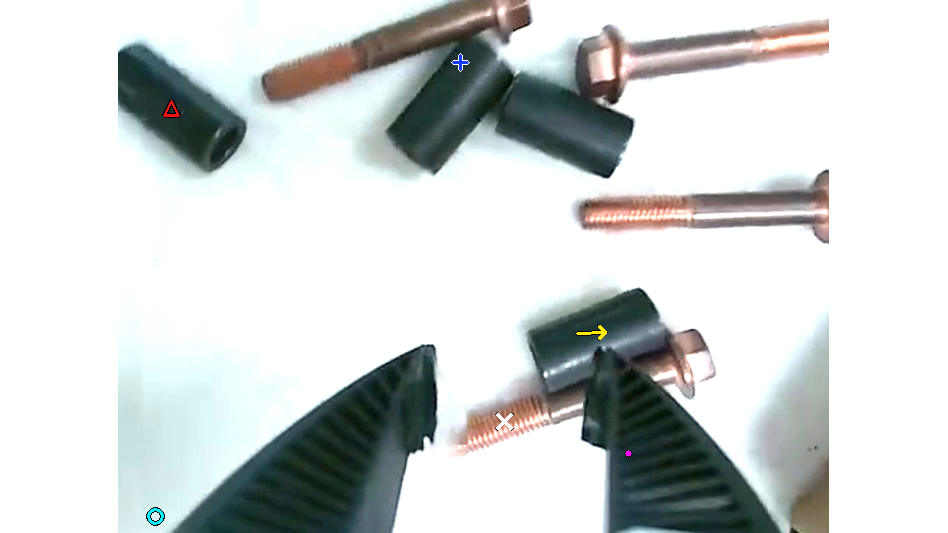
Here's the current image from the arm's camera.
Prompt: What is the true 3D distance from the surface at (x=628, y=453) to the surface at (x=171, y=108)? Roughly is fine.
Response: 14 cm

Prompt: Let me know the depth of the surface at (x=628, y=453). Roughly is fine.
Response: 10 cm

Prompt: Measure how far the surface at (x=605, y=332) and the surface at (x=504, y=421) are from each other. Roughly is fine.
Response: 4 cm

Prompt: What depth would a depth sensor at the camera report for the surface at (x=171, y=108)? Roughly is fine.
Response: 16 cm

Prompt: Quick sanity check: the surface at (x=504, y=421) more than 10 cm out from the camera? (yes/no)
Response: yes

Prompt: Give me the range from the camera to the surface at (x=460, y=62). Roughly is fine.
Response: 16 cm

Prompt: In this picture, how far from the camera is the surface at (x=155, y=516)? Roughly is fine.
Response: 19 cm

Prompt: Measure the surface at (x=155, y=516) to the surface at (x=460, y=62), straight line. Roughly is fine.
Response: 15 cm

